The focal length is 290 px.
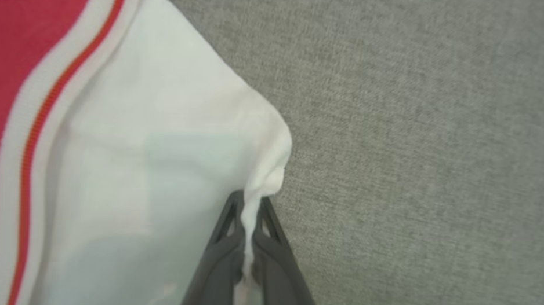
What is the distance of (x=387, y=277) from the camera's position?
103mm

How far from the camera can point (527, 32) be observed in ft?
0.415

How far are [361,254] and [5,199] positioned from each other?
0.116 metres

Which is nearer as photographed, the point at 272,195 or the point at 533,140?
the point at 272,195

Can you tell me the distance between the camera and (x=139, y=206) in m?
0.086

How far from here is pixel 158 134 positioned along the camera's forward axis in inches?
3.45

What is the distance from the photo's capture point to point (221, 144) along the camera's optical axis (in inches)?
3.62

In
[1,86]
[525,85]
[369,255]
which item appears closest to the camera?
[1,86]

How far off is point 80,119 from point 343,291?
10.5 cm

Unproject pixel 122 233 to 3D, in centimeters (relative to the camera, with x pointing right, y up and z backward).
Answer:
(-4.8, -2.6, -8.4)

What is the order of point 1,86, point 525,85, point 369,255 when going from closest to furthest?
point 1,86
point 369,255
point 525,85

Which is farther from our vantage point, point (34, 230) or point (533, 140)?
point (533, 140)

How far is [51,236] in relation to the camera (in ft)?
0.259

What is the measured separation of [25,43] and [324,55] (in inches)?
3.78

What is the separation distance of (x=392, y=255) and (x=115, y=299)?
96 mm

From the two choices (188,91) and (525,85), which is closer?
(188,91)

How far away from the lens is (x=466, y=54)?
11.8 cm

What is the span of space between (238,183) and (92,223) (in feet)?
0.159

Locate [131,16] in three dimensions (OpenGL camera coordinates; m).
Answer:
(-0.045, 0.044, -0.088)

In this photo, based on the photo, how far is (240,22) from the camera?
10.0 centimetres

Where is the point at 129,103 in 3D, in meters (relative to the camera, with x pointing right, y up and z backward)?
(-0.045, 0.016, -0.087)

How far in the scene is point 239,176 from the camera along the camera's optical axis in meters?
0.094

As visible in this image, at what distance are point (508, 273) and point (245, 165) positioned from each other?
0.111m
